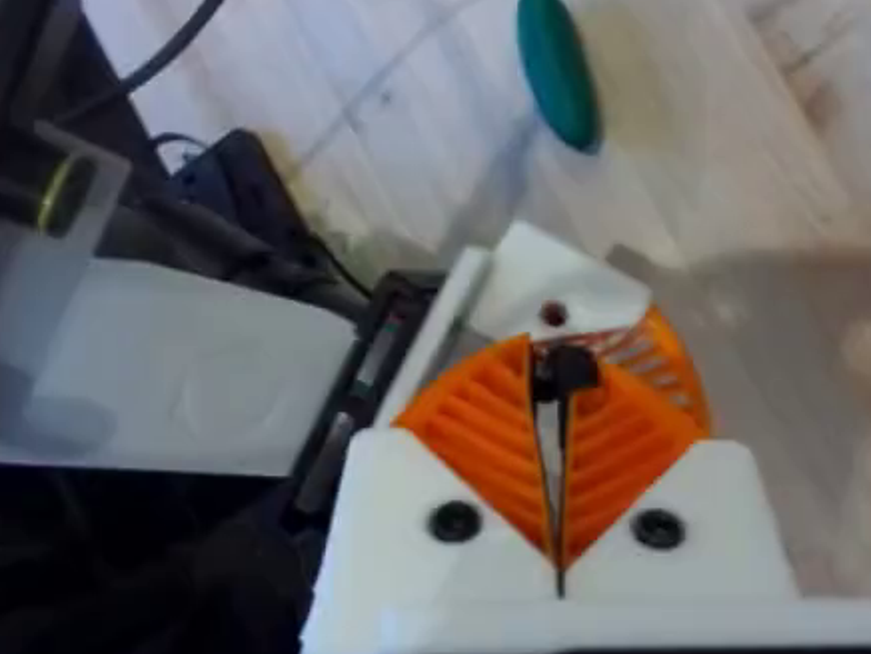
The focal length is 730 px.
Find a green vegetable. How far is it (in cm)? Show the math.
Position in the image: (554, 59)
Opposite edges: (529, 79), (586, 60)
Apparent size = √((586 − 529)² + (79 − 60)²) = 60 px
Real size ≈ 3.2 cm
Depth = focal length × real size / apparent size = 730 × 3.2 / 60 = 38.9 cm
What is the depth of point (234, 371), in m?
0.214
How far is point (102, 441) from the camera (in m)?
0.194
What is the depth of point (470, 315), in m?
0.243
